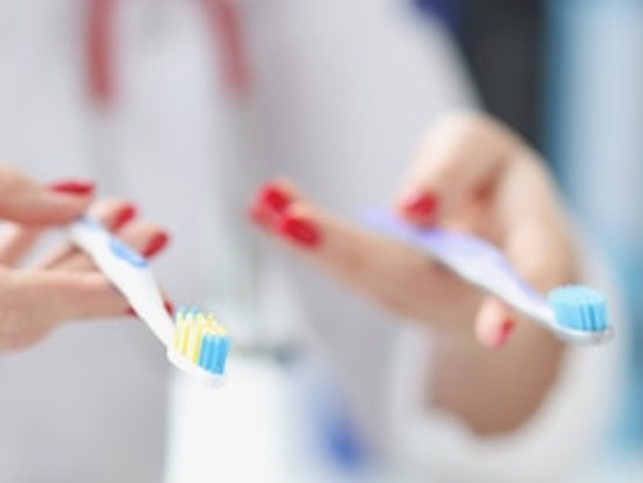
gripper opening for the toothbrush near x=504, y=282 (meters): 0.011
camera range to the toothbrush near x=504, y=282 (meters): 0.903
